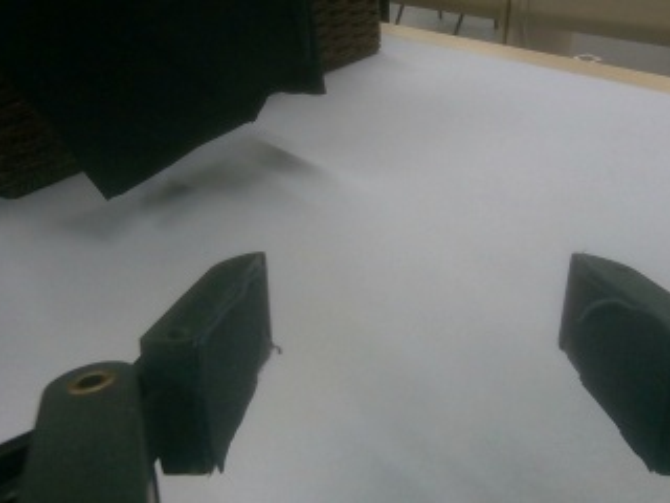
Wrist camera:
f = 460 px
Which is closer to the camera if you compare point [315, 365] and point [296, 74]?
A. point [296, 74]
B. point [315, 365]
B
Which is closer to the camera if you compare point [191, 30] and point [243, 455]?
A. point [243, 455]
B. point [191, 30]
A
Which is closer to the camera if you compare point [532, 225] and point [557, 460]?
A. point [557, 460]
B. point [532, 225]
A
